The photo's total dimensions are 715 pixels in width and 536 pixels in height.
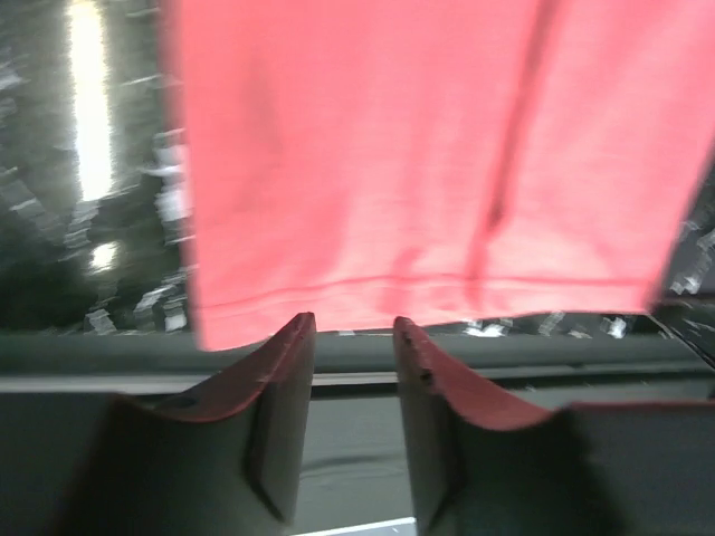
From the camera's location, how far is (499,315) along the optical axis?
23.8cm

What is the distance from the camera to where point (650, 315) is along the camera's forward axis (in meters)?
0.273

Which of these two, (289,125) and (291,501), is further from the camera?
(289,125)

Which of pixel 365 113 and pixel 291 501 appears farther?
pixel 365 113

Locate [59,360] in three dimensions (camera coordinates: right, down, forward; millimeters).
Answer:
(-131, 38, 188)

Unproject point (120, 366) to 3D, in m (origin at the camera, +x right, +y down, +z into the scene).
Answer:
(-0.109, 0.043, 0.197)

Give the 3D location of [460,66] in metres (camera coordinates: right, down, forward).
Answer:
(0.040, -0.081, 0.171)

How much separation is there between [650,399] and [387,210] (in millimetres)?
287

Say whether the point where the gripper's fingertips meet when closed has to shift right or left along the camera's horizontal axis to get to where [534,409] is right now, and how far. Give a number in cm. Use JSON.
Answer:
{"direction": "right", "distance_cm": 3.2}

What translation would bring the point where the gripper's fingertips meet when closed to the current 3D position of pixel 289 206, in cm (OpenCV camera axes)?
(-2.7, -4.6, 3.0)

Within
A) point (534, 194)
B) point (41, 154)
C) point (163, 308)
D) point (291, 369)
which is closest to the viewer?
point (291, 369)

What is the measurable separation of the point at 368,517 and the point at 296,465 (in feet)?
0.705

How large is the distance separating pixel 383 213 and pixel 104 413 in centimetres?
16.5

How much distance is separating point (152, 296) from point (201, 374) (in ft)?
0.162

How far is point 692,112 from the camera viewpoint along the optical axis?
21.5 cm

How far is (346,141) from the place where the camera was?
0.567ft

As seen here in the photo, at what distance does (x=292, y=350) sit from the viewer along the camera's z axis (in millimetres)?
111

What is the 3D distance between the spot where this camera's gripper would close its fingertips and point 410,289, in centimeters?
7.4

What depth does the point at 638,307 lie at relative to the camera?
10.27 inches

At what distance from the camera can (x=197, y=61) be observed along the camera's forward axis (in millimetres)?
147

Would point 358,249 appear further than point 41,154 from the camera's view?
Yes

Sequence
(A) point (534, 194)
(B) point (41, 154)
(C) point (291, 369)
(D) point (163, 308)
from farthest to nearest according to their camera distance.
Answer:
(A) point (534, 194) → (D) point (163, 308) → (B) point (41, 154) → (C) point (291, 369)

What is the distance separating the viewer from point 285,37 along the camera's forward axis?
15.0 centimetres

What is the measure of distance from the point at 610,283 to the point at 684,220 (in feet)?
0.194

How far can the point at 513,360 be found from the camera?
0.274m

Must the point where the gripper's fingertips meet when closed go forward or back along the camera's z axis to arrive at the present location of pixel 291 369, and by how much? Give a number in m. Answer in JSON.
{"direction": "back", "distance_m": 0.042}

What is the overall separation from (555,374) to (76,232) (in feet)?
0.933
